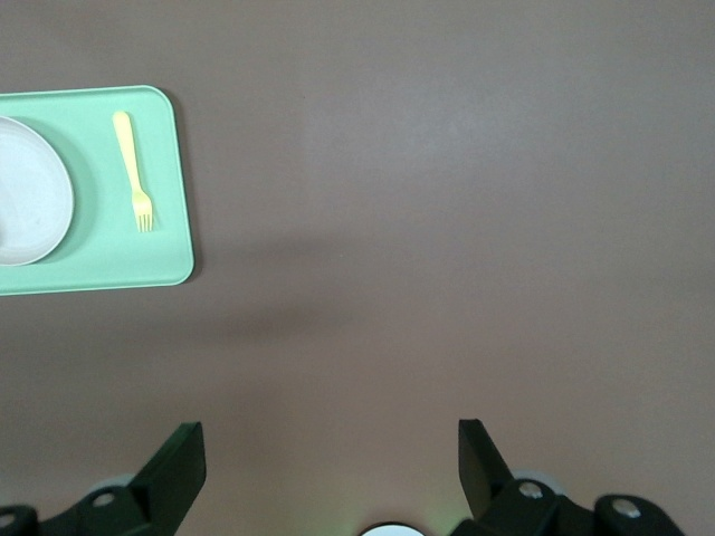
> Quick one: depth of the plate at x=28, y=190? Report lengths in centimetres. Reply in plain English.
About 58.2 cm.
> Compute the depth of the point at x=420, y=113 in camera coordinates. Report lengths in centimetres. Reply in plain English.
It's about 56.4 cm away.
> Give me the range from the camera to the point at x=57, y=313. Report lengths in centimetres. Reply in plain English.
Close to 62.2 cm.
> Camera-to-point at x=540, y=402 range? Report lengths in centimetres. Reply in plain English.
Estimated at 64.6 cm.
> Work out how far the point at x=104, y=353 is from the camera's viewpoint. Report lengths in centimetres. Reply in plain English.
It's roughly 63.4 cm from the lens.
